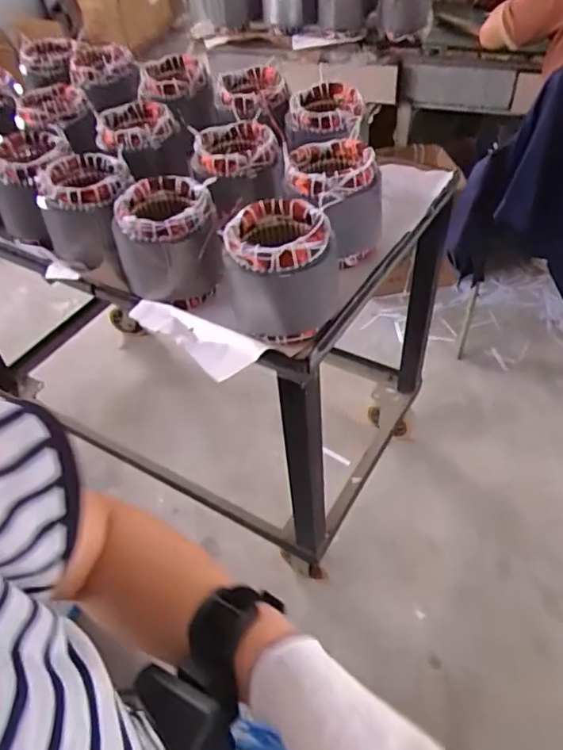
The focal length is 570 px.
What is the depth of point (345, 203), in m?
0.871
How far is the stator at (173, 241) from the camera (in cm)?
88.5
